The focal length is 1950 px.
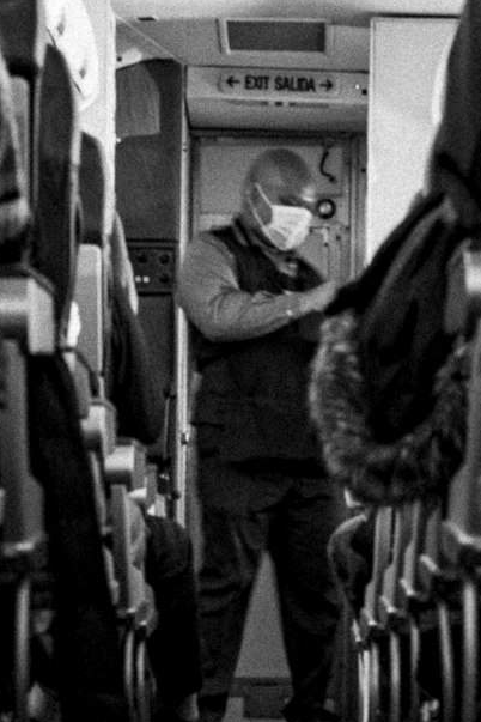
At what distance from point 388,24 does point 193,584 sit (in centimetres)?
481

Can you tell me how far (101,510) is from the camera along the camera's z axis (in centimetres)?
367

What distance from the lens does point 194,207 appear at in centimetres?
1097

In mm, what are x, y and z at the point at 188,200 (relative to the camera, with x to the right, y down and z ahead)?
(-288, -874, 10829)

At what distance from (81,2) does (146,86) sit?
4.66 feet

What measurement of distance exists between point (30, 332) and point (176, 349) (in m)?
6.61

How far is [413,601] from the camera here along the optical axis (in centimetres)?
375

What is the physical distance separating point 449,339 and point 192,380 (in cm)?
667

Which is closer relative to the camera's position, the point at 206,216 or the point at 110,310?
the point at 110,310

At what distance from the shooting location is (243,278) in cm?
819

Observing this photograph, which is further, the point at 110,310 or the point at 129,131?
the point at 129,131

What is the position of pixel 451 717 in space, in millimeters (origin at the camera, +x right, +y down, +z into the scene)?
(345, 581, 3172)

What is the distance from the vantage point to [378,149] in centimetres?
971

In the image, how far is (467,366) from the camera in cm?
307

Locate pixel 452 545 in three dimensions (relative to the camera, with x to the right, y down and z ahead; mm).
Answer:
(309, 268, 2855)

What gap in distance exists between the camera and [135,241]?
1015 centimetres

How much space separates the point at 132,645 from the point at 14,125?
6.52 feet

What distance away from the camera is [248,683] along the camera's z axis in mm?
10188

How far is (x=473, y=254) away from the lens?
2.64 metres

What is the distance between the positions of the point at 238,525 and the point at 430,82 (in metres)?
3.10
